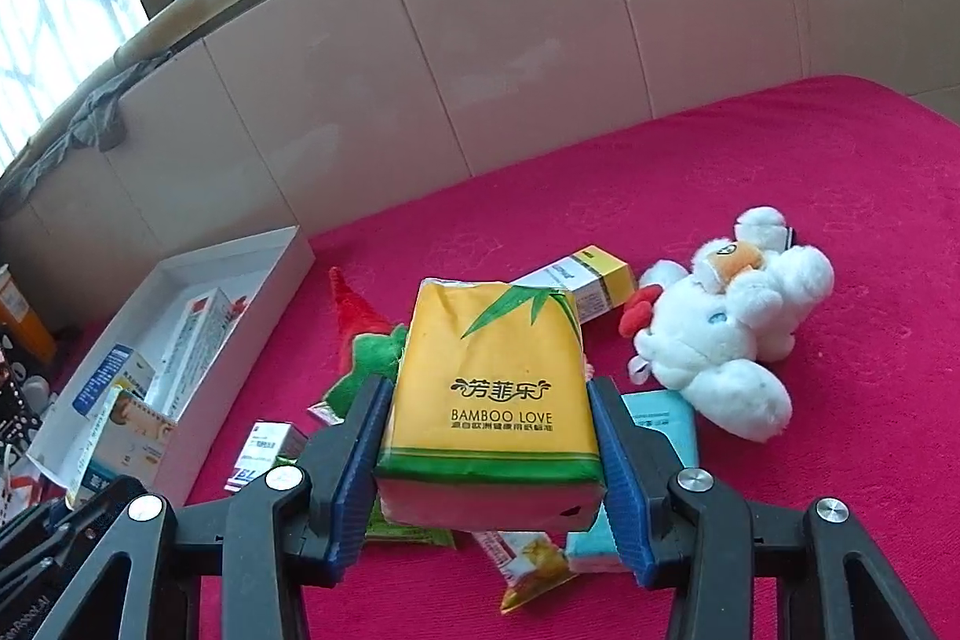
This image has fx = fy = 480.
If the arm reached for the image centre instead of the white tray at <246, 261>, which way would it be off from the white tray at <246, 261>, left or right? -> right
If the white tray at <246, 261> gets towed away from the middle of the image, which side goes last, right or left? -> right
